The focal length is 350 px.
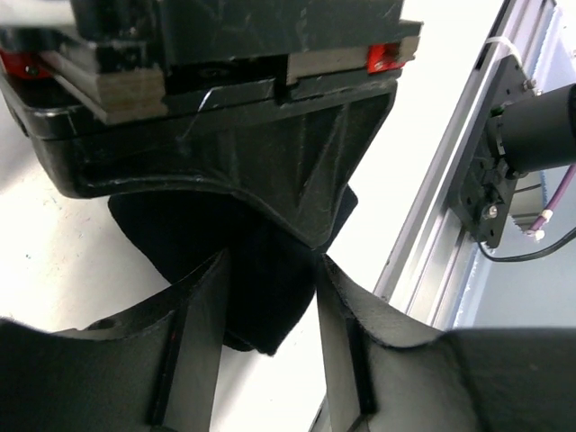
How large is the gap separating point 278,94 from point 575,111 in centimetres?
28.0

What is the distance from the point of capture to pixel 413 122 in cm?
26.5

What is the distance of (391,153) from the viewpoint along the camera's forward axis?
24.6 cm

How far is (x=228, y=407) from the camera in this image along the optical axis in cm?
16.2

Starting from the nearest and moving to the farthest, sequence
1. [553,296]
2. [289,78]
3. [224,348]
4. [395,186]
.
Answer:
[289,78]
[224,348]
[395,186]
[553,296]

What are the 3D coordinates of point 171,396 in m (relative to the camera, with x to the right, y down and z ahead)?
(-0.024, 0.038, 0.074)

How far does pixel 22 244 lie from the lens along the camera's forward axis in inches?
4.95

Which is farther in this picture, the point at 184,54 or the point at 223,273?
the point at 223,273

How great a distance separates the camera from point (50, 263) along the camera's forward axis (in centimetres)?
13.0

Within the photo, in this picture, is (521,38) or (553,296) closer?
(553,296)

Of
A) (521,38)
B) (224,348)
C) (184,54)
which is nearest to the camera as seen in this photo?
(184,54)

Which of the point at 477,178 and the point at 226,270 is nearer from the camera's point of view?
the point at 226,270

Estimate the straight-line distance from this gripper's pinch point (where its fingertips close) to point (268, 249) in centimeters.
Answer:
0.8

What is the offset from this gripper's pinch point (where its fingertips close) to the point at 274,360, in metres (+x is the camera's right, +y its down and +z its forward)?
(0.000, 0.054, 0.029)

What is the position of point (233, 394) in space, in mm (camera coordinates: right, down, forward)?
(-25, 83, 164)

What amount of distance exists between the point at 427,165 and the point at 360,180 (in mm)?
77

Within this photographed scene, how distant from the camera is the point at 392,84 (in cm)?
10.9

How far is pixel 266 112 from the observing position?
0.081 metres

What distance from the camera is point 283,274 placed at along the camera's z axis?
156mm

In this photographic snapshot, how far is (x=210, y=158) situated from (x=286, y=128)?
2.6 cm

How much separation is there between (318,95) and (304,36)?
22mm

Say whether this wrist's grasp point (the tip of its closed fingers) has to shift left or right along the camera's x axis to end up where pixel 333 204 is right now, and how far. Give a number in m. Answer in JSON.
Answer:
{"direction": "right", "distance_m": 0.025}

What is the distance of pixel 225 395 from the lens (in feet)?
0.530

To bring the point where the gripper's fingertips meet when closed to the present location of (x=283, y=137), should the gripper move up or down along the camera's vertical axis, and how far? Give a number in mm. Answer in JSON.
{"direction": "up", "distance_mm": 41}

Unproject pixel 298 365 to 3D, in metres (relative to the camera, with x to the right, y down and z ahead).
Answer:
(0.006, 0.078, 0.185)

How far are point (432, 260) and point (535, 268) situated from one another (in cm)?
16.9

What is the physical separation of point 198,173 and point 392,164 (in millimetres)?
191
